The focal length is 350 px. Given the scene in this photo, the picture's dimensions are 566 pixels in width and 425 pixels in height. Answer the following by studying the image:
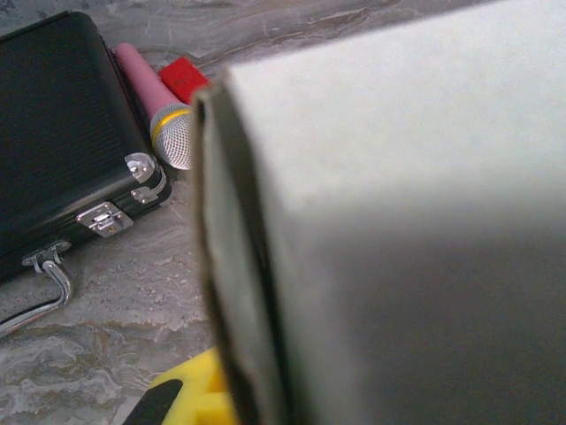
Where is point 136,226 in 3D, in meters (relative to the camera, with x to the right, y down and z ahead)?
(-0.128, 0.011, 0.295)

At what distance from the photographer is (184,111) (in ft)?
0.91

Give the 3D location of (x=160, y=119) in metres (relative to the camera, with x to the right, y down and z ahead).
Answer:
(-0.101, -0.074, 0.275)

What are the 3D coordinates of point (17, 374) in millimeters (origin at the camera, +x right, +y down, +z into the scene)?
(-199, 119, 253)

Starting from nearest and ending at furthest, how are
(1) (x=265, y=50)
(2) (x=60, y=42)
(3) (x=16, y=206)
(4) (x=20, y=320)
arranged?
(3) (x=16, y=206), (4) (x=20, y=320), (2) (x=60, y=42), (1) (x=265, y=50)

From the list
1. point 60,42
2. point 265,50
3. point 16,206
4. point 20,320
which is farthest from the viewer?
point 265,50

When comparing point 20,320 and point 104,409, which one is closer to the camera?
point 104,409

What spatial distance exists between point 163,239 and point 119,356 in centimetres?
9.3

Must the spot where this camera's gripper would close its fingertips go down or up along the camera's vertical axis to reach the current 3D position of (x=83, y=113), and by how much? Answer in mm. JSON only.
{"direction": "up", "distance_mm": 111}

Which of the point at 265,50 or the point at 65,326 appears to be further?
the point at 265,50

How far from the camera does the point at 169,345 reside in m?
0.25

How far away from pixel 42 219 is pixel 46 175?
31 millimetres

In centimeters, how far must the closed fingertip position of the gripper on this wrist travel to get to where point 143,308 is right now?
20.9

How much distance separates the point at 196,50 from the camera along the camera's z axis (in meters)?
0.38

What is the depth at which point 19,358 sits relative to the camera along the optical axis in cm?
25.8

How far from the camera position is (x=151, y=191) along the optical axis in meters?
0.26

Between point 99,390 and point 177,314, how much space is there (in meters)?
0.07

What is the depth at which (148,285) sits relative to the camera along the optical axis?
0.27m

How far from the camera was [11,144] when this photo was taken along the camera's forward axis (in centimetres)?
25.5

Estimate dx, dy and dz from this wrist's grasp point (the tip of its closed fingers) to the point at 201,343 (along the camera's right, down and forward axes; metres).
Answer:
(-0.064, 0.060, 0.159)

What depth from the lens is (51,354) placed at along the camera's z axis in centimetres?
25.7

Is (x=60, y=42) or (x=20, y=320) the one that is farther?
(x=60, y=42)

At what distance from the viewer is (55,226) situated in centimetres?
24.3

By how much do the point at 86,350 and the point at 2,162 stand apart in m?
0.15

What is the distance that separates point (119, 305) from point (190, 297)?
5.6 centimetres

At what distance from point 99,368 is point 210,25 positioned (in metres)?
0.36
